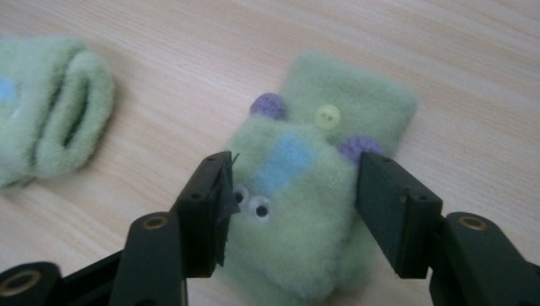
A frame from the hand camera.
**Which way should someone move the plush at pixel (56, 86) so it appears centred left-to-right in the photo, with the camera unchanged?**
right

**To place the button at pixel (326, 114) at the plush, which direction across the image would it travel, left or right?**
left

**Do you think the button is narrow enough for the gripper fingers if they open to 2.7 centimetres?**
yes

